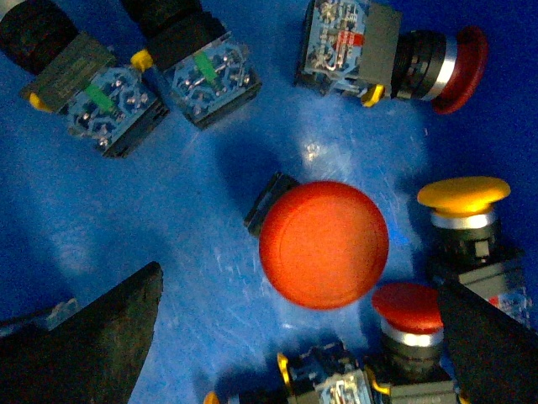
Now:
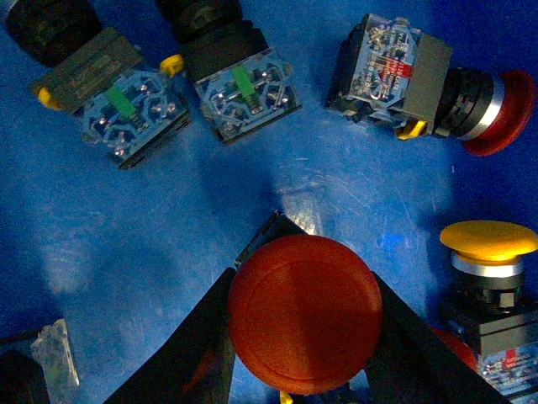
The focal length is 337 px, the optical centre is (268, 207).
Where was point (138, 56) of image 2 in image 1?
[109, 55]
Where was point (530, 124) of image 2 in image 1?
[488, 77]
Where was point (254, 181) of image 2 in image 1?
[233, 160]
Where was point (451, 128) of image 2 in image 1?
[412, 89]
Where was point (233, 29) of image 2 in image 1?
[192, 20]
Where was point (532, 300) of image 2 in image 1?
[509, 249]
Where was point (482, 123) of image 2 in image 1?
[439, 81]
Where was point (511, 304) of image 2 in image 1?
[486, 252]
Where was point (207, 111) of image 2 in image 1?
[176, 97]
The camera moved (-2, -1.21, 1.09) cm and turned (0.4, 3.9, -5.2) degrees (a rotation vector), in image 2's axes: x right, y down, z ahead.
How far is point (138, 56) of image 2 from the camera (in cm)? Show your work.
Same point in image 1: (109, 55)
Lens distortion: small
Corrected for the turn = (109, 55) rotated by (-0.4, -3.9, 5.2) degrees = (96, 37)
Disparity in x = 96 - 138 = -42 px
Pixels from centre = 96 - 268 = -172 px
Depth = (focal length * move right - pixels from centre * move ahead) / disparity = (337 * (-2) - (-172) * 1.09) / (-42) = (-674 - (-187.48)) / (-42) = -486.52 / (-42) = 11.6 cm
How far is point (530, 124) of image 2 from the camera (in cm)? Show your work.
Same point in image 1: (488, 77)
Lens distortion: small
Corrected for the turn = (488, 77) rotated by (-0.4, -3.9, 5.2) degrees = (466, 104)
Disparity in x = 466 - 530 = -64 px
Pixels from centre = 466 - 268 = 198 px
Depth = (focal length * move right - pixels from centre * move ahead) / disparity = (337 * (-2) - 198 * 1.09) / (-64) = (-674 - 215.82) / (-64) = -889.82 / (-64) = 13.9 cm
